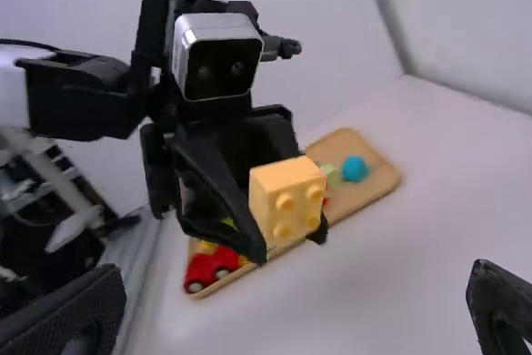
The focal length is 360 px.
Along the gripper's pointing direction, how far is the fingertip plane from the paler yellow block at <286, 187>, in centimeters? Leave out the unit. 7.1
